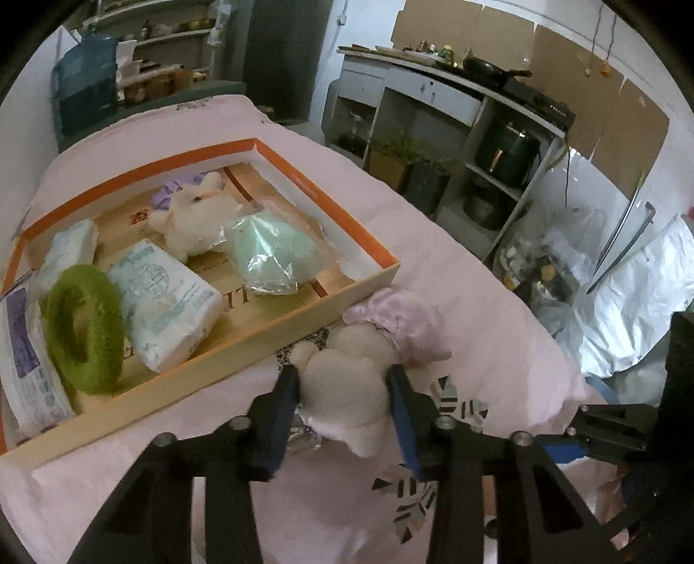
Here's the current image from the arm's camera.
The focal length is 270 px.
camera proximity the point at (183, 129) vs the point at (374, 525): point at (374, 525)
camera proximity the point at (420, 381) vs the point at (451, 117): point at (420, 381)
sensor-to-point at (315, 257) distance (cm): 15.3
the point at (284, 114) distance from lens (cm): 188.7
the point at (374, 525) distance from the point at (183, 129) (cm): 57.3
measured depth of the point at (453, 196) (cm): 115.4
